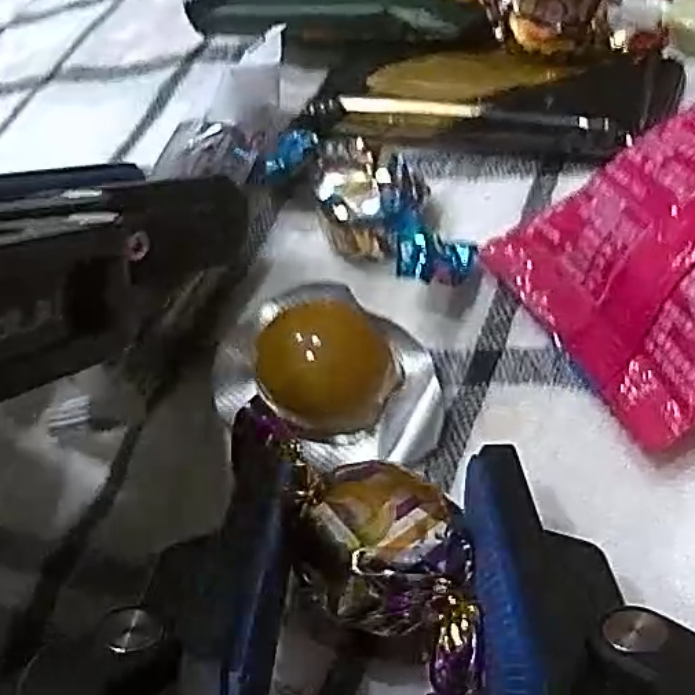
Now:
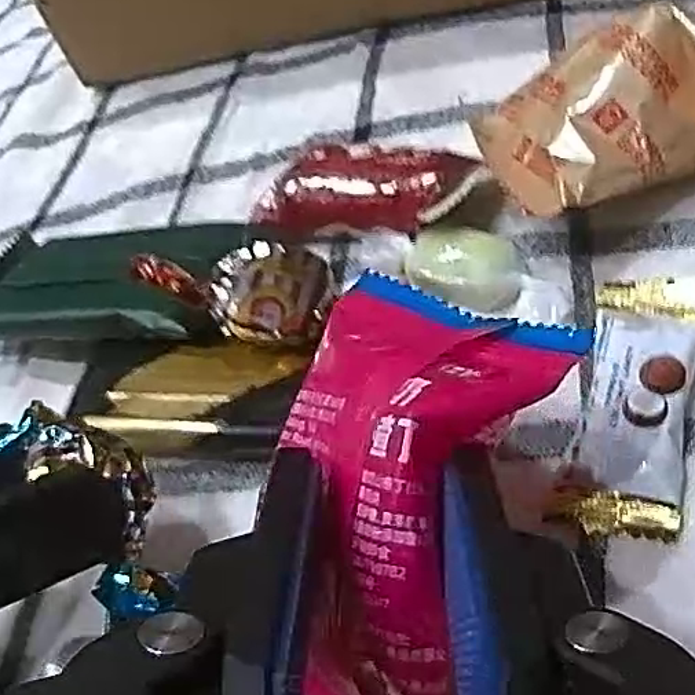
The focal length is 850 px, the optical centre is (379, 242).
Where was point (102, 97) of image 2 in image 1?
out of view
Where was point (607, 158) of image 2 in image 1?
out of view
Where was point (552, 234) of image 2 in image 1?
out of view
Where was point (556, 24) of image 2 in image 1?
out of view
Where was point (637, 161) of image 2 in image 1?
out of view
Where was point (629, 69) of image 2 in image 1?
out of view
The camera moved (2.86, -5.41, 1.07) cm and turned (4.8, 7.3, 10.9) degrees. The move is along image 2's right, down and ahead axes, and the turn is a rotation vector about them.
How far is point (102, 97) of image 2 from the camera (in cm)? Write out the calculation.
Same point in image 1: out of view, so can't triangulate
Depth by eye ≈ 31.9 cm
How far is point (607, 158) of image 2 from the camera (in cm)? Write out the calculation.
Same point in image 1: out of view, so can't triangulate
Depth by eye ≈ 17.9 cm
